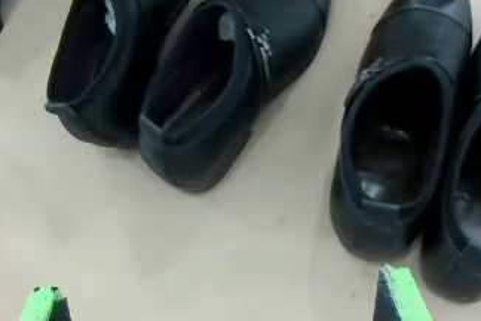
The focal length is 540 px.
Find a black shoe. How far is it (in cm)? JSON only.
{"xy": [250, 39], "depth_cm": 39.8}
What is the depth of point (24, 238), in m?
0.47
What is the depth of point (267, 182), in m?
0.44
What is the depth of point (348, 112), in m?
0.35
